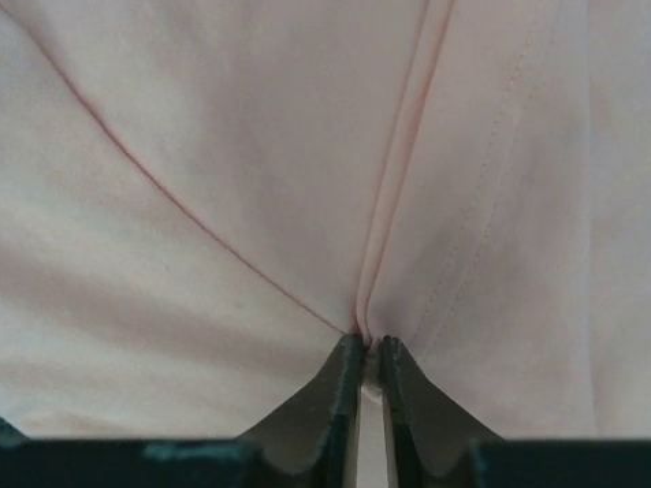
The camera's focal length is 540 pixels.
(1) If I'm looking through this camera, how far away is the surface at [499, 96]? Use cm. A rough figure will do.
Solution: ~14 cm.
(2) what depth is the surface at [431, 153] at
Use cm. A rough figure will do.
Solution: ~14 cm.
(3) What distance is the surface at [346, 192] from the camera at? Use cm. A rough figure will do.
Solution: ~14 cm.
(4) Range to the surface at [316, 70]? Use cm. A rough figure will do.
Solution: ~14 cm.
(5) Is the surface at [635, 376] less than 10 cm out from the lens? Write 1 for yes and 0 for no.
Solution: 0
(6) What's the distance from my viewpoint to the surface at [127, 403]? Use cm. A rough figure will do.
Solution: ~15 cm.
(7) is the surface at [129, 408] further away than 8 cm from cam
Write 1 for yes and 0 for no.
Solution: 1
